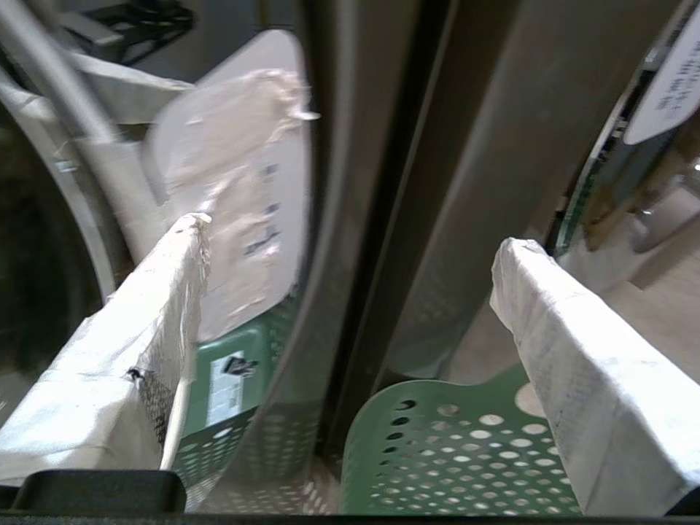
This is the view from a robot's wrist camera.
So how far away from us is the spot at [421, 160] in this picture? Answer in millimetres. 238
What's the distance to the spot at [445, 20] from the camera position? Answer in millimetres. 190
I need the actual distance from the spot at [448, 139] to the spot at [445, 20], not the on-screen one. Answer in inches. 2.1
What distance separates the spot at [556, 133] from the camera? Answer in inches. 9.6
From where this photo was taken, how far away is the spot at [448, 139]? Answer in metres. 0.229
